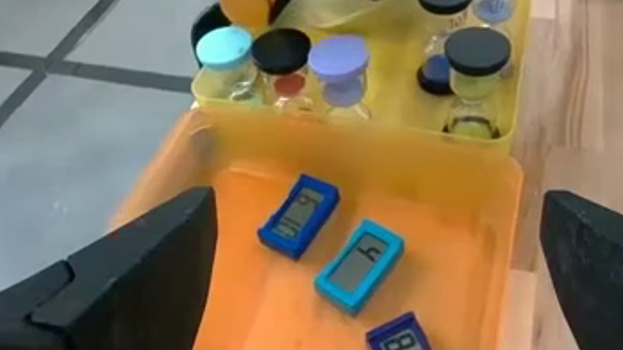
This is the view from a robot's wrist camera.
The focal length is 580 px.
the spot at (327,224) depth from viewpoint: 44.4 cm
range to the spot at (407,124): 49.8 cm
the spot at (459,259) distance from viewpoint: 41.0 cm
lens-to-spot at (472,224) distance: 42.6 cm
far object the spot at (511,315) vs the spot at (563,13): The spot at (563,13)
